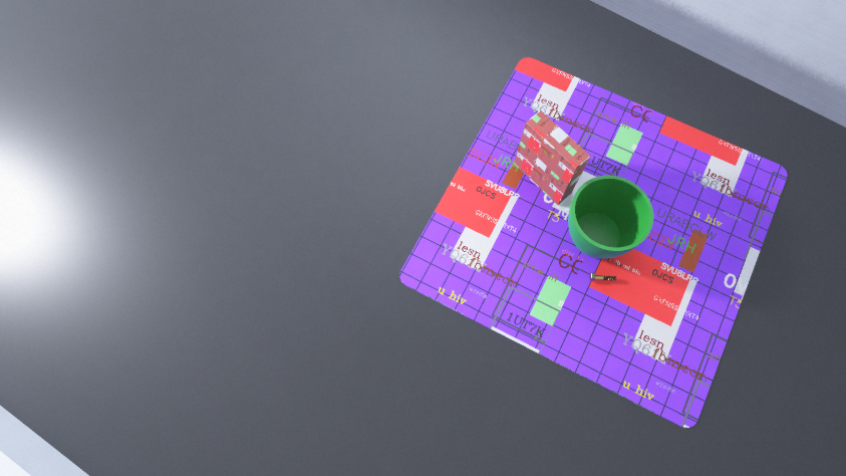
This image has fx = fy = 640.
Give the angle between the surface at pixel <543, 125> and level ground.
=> About 0 degrees.
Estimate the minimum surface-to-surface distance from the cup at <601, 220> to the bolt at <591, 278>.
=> About 2 centimeters.
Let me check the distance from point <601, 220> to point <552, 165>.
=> About 11 centimeters.
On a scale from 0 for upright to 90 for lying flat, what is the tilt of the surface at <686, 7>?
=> About 0 degrees.
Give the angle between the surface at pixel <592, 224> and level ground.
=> About 0 degrees.
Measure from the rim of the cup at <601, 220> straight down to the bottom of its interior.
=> About 7 centimeters.
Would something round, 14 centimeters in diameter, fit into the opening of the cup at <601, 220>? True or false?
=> False.
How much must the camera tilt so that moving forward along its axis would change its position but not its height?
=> About 70 degrees.
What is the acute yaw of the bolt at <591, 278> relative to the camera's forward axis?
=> About 86 degrees.
